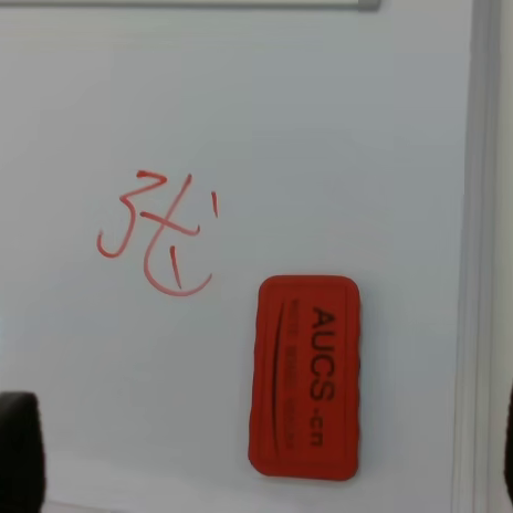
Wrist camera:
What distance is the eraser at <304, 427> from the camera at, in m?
0.342
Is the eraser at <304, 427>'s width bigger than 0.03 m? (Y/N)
Y
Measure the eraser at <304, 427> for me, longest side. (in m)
0.105
